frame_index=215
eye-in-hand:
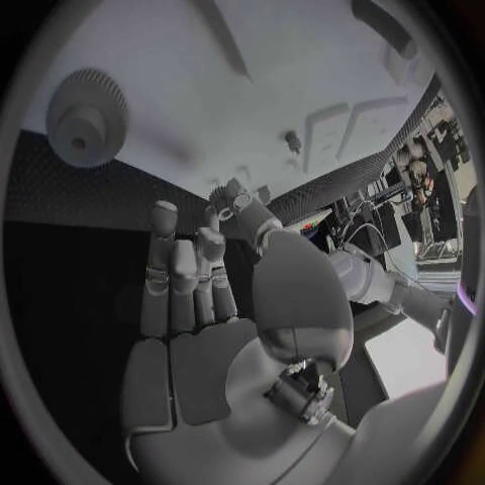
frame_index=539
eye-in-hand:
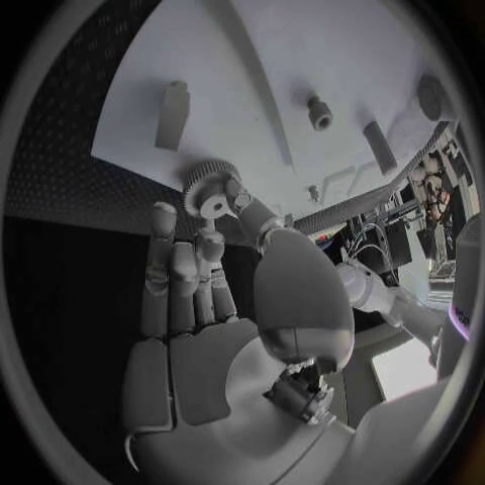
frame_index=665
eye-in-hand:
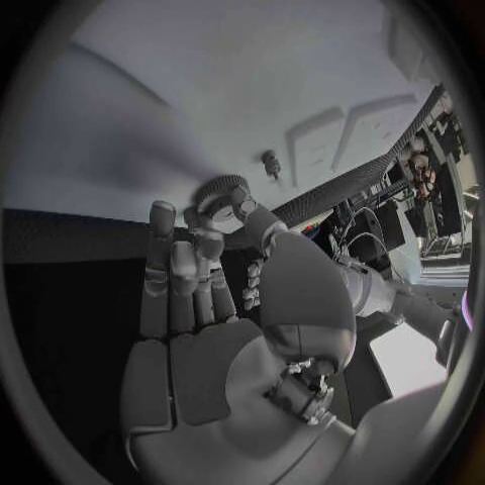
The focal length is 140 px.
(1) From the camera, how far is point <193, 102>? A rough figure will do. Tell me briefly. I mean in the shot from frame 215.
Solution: 7 cm from the camera.
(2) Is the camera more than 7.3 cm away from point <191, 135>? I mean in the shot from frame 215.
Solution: yep
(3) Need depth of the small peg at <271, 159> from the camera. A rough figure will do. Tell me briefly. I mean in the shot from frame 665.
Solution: Maybe 11 cm.
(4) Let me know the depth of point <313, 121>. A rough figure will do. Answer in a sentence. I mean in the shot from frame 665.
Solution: I'd say 8 cm.
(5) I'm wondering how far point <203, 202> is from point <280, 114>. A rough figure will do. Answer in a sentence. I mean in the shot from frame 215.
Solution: The distance is about 16 cm.
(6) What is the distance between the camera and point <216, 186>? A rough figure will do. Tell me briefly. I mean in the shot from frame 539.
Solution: Maybe 12 cm.
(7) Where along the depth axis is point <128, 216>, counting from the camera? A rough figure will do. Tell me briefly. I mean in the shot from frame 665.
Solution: 11 cm, roughly.
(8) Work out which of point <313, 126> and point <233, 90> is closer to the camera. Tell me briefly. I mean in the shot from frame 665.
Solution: Point <233, 90>, it seems.
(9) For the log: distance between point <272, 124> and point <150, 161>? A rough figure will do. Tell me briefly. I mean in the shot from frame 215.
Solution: Estimated: 12 cm.
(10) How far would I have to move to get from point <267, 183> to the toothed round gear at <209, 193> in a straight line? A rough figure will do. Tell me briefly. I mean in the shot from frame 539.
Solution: 8 cm or so.
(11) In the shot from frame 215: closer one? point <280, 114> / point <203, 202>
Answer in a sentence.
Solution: Point <280, 114> is closer.
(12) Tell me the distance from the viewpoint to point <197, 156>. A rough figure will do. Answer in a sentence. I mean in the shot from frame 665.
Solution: I'd estimate 9 cm.
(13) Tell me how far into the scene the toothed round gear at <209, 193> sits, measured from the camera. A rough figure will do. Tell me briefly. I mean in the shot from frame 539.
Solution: 12 cm.
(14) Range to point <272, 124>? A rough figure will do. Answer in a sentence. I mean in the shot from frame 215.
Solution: It's 11 cm away.
